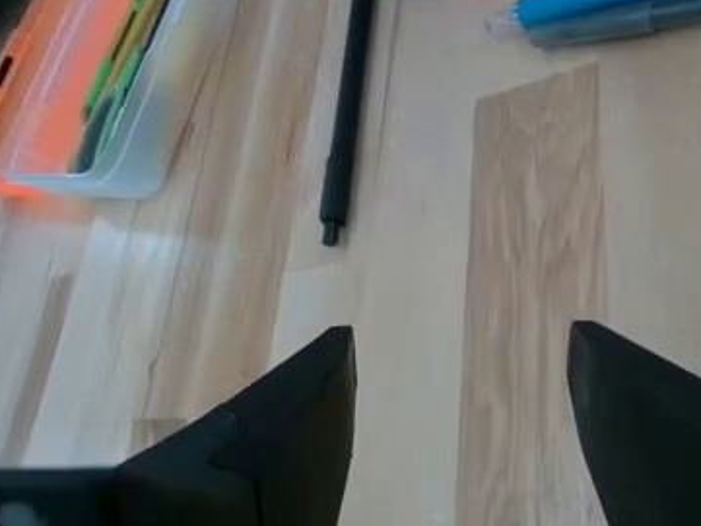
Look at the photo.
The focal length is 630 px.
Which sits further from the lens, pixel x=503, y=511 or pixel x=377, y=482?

pixel x=377, y=482

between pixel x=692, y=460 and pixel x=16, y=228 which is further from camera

pixel x=16, y=228

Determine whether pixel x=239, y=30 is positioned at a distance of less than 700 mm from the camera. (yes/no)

Yes

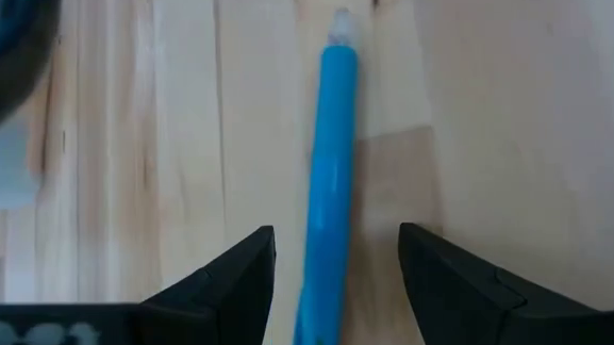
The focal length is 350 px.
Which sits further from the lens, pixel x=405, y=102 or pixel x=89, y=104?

pixel x=89, y=104

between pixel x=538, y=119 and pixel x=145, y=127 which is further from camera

pixel x=145, y=127

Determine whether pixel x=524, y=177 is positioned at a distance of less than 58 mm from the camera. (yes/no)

No

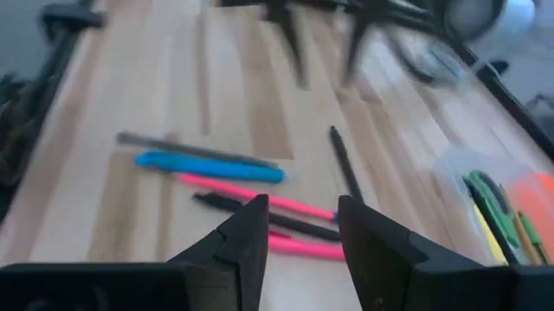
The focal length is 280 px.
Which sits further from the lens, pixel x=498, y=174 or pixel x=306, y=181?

pixel x=498, y=174

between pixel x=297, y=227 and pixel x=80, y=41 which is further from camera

pixel x=80, y=41

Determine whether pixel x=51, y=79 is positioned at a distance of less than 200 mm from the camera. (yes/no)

No

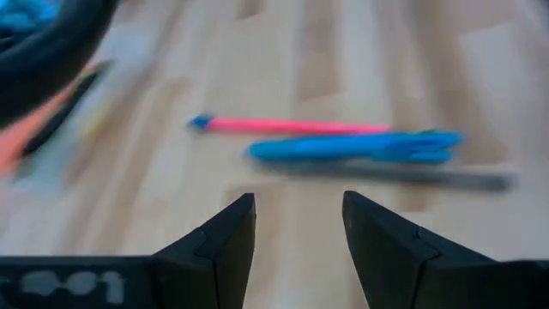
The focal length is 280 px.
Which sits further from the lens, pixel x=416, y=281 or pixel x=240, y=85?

pixel x=240, y=85

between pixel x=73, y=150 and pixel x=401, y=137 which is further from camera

pixel x=73, y=150

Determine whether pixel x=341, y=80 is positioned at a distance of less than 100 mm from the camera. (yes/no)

No

